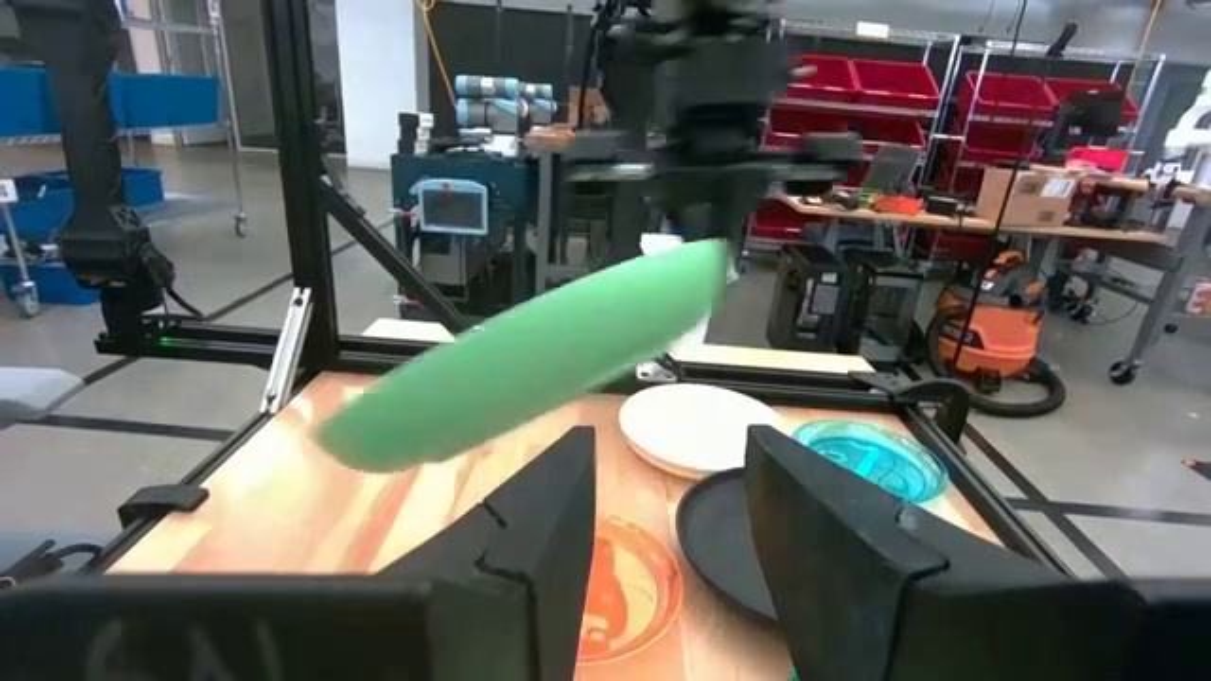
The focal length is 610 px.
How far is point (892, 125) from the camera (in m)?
3.903
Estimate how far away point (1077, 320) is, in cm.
395.3
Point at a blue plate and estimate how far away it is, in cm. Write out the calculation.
Location: (871, 454)
Edges: (817, 419), (944, 488)
Apparent size = √((944 - 817)² + (488 - 419)²) = 145 px
Actual size ≈ 14.7 cm
Distance = focal length · actual size / apparent size = 610 · 14.7 / 145 = 61.8 cm
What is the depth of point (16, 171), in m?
2.972
